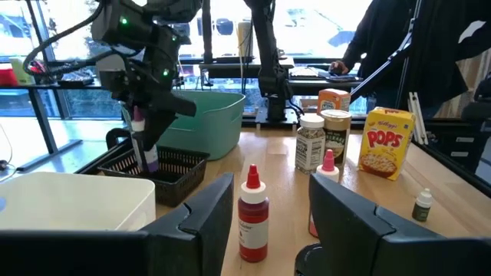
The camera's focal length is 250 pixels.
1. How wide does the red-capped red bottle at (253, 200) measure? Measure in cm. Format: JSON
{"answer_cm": 3.2}
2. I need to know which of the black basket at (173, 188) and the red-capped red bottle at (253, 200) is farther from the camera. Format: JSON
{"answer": "black basket"}
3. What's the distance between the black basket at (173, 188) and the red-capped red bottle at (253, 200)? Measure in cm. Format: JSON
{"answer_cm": 15.9}
